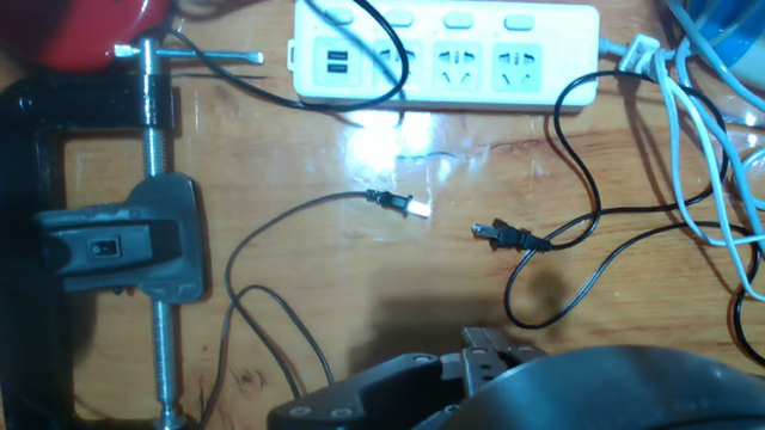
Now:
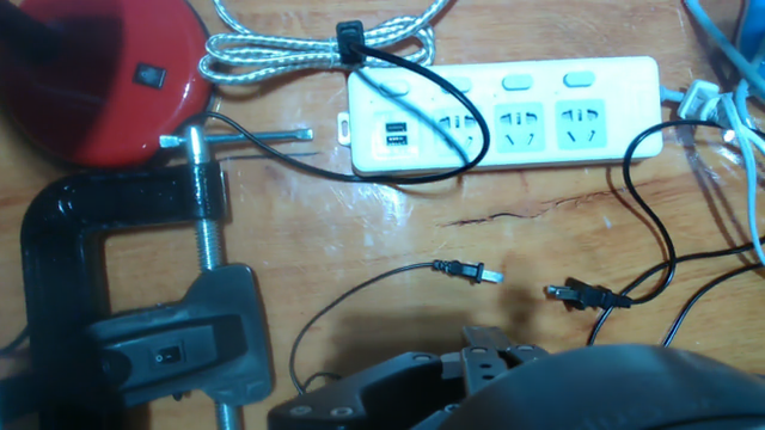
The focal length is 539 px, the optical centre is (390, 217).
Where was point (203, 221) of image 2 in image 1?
[150, 130]
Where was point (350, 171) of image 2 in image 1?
[296, 97]
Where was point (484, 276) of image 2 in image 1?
[413, 209]
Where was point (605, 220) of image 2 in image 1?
[537, 167]
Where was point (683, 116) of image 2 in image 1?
[622, 69]
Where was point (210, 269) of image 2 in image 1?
[153, 175]
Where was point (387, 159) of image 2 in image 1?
[327, 86]
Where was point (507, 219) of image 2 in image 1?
[443, 158]
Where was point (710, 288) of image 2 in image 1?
[635, 242]
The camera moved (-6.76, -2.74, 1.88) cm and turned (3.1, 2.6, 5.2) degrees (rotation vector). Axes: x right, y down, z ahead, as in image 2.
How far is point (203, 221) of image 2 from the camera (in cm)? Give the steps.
Match in image 1: (150, 130)
Lens distortion: small
Corrected for the turn = (150, 130) rotated by (-3.1, -2.6, -5.2) degrees = (116, 182)
Shift in x = 116 − 203 = -87 px
Pixels from centre = 116 − 390 = -274 px
Depth = (focal length × move right − pixels from centre × move ahead) / shift = (539 × (-6.76) − (-274) × 1.88) / (-87) = (-3643.64 − (-515.12)) / (-87) = -3128.52 / (-87) = 36.0 cm
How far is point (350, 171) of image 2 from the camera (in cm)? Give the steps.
Match in image 1: (296, 97)
Lens distortion: small
Corrected for the turn = (296, 97) rotated by (-3.1, -2.6, -5.2) degrees = (262, 136)
Shift in x = 262 − 350 = -88 px
Pixels from centre = 262 − 390 = -128 px
Depth = (focal length × move right − pixels from centre × move ahead) / shift = (539 × (-6.76) − (-128) × 1.88) / (-88) = (-3643.64 − (-240.64)) / (-88) = -3403 / (-88) = 38.7 cm
